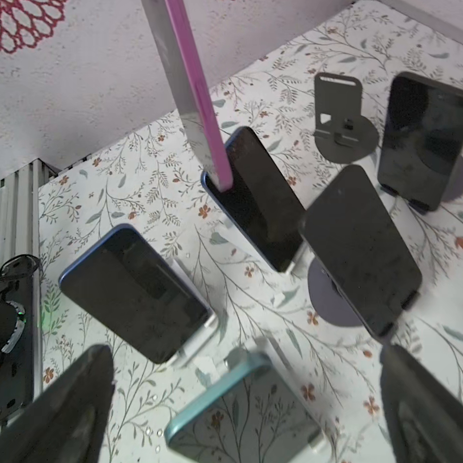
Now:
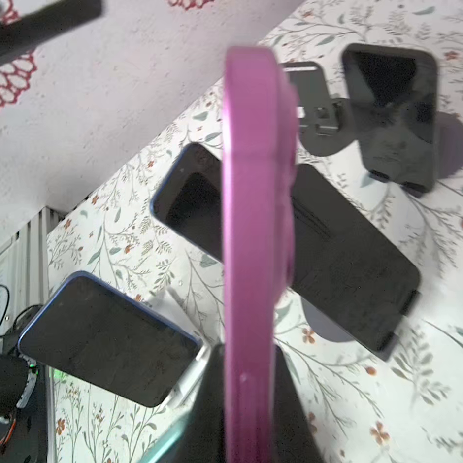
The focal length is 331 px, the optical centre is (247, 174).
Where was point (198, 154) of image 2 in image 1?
[247, 138]
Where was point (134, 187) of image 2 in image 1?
[141, 157]
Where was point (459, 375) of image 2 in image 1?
[443, 365]
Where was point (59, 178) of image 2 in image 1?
[59, 133]
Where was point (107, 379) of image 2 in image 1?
[128, 331]
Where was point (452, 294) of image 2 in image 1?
[443, 299]
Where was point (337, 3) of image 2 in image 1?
[361, 28]
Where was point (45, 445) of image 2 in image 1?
[30, 391]
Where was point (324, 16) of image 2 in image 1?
[348, 37]
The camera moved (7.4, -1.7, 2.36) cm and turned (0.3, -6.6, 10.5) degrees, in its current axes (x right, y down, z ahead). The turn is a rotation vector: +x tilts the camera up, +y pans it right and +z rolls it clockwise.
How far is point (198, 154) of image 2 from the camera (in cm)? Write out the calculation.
Same point in image 1: (247, 138)
Lens distortion: small
Corrected for the turn = (247, 138) rotated by (-0.3, 6.6, -10.5) degrees = (279, 137)
Shift in x = 279 - 198 = 81 px
Pixels from centre = 279 - 247 = 32 px
Depth = (focal length * move right - pixels from centre * move ahead) / shift = (331 * 7.4 - 32 * 2.36) / 81 = (2449.4 - 75.52) / 81 = 2373.88 / 81 = 29.3 cm
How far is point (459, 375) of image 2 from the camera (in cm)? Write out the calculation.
Same point in image 1: (443, 365)
Lens distortion: small, but non-square pixels can throw off triangulation
Depth by eye ~ 24.2 cm
